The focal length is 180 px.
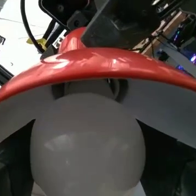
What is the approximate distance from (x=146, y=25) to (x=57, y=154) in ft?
0.367

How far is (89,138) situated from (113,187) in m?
0.022

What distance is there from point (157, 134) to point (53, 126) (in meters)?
0.049

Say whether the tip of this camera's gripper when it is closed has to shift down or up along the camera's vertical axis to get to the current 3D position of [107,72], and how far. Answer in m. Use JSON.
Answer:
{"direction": "up", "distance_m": 0.028}

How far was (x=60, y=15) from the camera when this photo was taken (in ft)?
0.646

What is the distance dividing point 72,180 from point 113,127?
0.027 metres

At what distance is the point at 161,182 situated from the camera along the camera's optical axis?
0.269 feet

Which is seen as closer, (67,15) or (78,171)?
(78,171)

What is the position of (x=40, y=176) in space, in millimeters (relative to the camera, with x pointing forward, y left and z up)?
(73, 25, -34)

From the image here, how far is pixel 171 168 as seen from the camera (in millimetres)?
76

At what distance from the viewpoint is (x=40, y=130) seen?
0.075m

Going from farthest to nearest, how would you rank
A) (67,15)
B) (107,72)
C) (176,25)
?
(176,25) → (67,15) → (107,72)

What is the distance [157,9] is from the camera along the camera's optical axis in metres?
0.153

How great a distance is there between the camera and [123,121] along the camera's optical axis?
79mm

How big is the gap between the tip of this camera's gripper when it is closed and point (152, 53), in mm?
1792

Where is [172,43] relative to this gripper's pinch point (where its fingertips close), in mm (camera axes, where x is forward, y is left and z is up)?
(1608, -670, 507)

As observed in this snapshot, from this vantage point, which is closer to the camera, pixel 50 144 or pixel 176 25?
pixel 50 144

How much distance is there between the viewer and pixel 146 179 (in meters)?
0.093

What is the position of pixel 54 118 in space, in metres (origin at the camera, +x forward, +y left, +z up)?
(0.076, 0.019, -0.009)

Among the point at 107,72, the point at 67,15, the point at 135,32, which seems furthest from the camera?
the point at 67,15

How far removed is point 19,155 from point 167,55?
1.924 m

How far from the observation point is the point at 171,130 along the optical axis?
0.112 m

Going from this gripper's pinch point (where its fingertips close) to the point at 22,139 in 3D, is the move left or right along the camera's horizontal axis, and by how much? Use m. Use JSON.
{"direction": "left", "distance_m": 0.026}

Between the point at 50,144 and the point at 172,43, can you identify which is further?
the point at 172,43

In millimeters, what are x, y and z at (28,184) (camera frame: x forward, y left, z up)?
(74, 31, -38)

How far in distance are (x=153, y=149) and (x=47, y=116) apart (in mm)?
52

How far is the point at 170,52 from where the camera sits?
1743 mm
